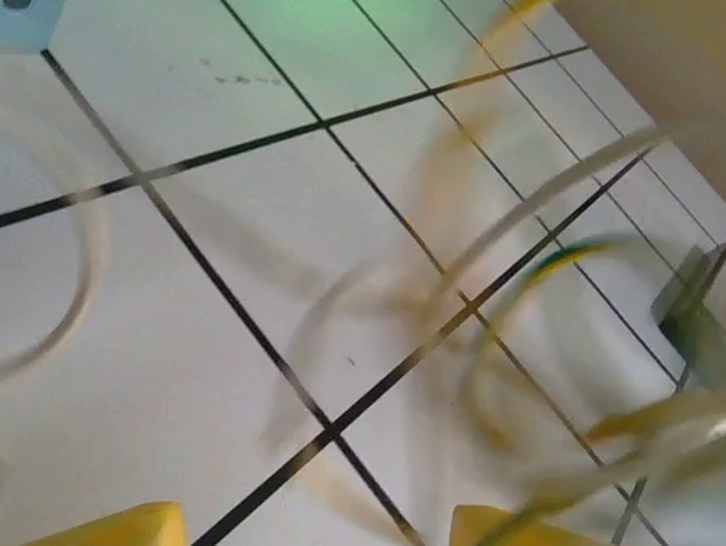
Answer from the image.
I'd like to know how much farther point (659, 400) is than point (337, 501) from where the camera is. 0.136 meters
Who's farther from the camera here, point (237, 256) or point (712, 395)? point (712, 395)
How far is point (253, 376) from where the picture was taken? 0.184 meters
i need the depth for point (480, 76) 0.404 meters
